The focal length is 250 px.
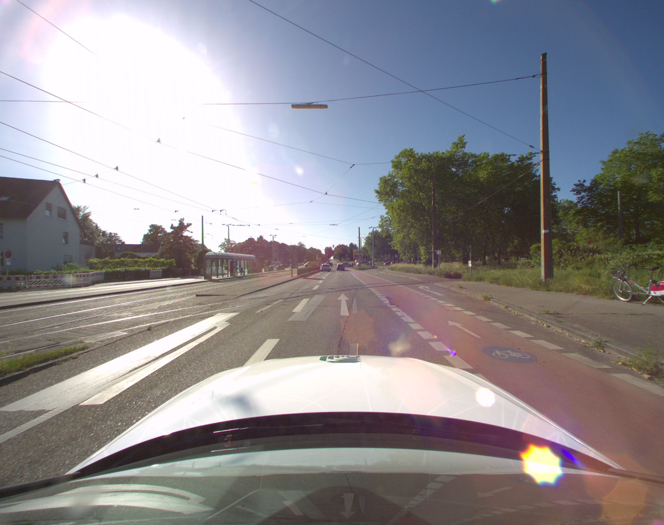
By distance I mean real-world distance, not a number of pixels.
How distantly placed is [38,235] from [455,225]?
1879 inches

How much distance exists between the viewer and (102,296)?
42.6 feet

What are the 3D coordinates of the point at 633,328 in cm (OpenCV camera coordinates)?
(580, 130, 486)

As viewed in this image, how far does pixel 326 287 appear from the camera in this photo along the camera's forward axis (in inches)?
600

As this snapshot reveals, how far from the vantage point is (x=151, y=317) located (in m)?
7.28

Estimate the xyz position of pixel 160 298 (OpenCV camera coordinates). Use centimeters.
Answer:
(-810, 172, 1144)

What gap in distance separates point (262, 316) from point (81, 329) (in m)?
4.31

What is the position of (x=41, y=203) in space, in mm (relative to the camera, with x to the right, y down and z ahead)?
(-31074, -5968, 26178)

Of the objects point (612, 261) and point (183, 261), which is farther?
point (183, 261)

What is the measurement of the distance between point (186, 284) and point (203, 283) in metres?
1.34

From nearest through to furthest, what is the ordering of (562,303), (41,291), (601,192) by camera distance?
(562,303), (41,291), (601,192)

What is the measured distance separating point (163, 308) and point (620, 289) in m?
14.6

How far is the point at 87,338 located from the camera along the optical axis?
5432mm

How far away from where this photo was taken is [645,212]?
3169cm

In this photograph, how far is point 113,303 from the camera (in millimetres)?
10327

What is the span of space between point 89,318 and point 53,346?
325cm

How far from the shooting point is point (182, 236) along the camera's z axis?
44731mm

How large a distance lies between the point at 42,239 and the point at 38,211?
9.42 ft

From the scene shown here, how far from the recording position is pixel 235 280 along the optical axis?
24.8 m

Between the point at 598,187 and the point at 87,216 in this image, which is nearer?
the point at 598,187

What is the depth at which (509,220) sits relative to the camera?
3026 cm

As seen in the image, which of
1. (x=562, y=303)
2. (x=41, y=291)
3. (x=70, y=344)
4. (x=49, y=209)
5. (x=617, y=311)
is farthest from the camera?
(x=49, y=209)

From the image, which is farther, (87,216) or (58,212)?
(87,216)
